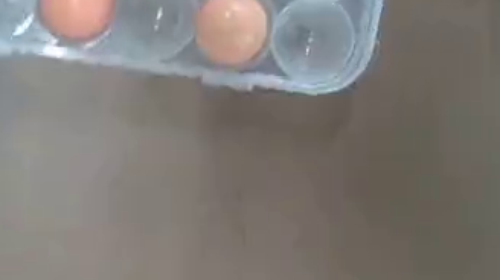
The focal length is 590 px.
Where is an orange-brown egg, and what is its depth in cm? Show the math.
Pixel: (76, 0)
Edges: (40, 1), (115, 1)
Apparent span = 115 − 40 = 75 px
Actual span ≈ 4.1 cm
Depth = focal length × actual span / apparent span = 590 × 4.1 / 75 = 32.3 cm
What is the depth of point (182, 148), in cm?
38.7
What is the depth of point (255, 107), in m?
0.384
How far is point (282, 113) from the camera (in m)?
0.385
